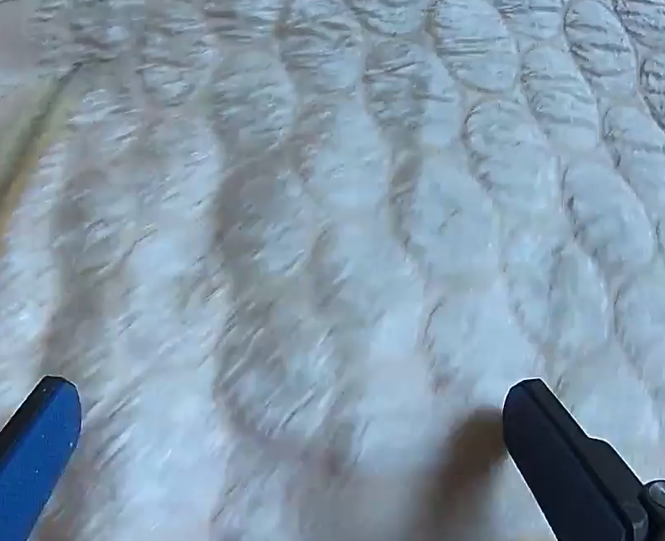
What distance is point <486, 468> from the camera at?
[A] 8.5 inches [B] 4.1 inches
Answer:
[B]
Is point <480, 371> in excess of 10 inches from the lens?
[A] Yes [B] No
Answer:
[B]
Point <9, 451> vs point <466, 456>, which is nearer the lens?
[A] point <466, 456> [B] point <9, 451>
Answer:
[B]
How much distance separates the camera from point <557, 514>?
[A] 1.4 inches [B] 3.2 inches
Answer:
[B]
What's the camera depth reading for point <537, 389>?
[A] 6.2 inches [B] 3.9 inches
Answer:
[B]
